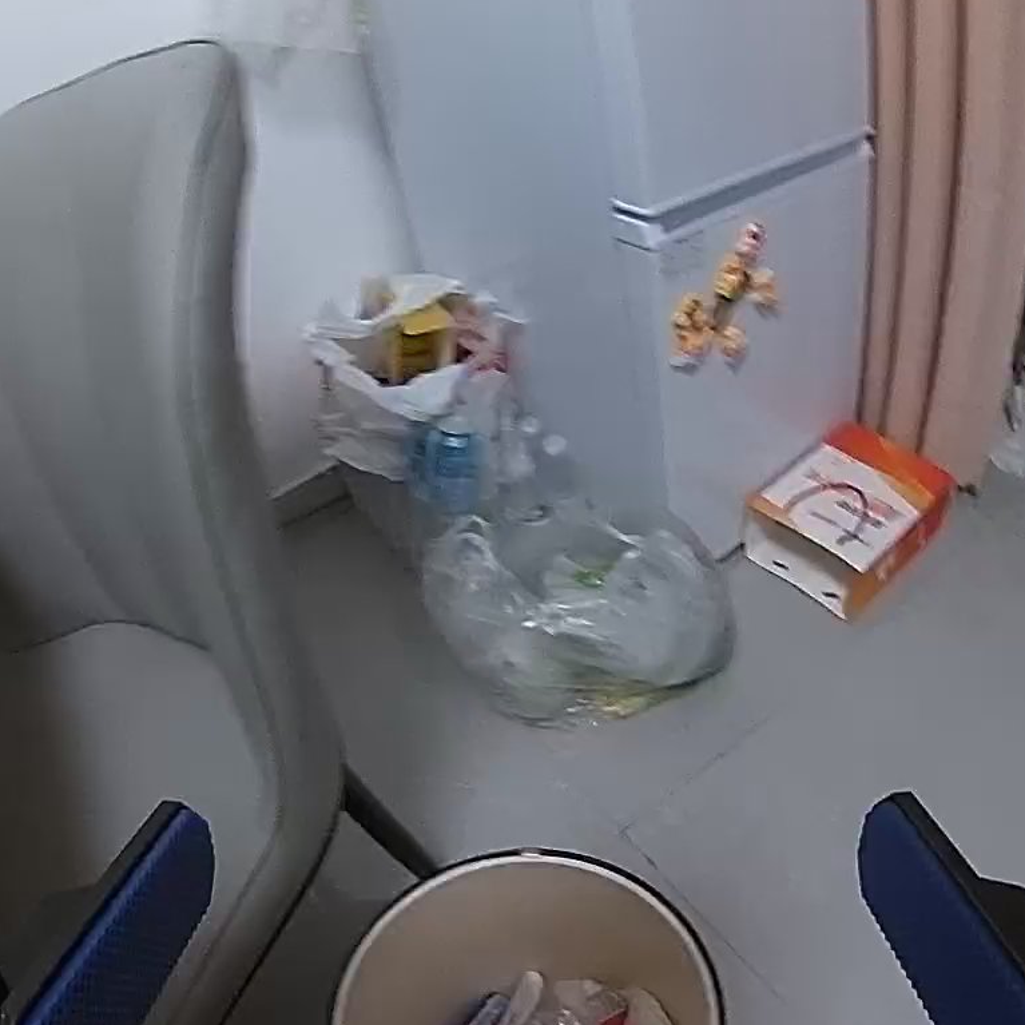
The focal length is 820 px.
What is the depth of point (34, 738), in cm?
60.7
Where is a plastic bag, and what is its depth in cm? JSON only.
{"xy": [580, 612], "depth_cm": 95.1}
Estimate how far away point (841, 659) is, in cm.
106.5
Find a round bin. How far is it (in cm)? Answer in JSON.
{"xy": [505, 914], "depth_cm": 55.6}
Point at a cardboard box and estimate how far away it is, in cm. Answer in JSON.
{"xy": [839, 523], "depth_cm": 109.4}
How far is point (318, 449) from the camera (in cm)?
137.3
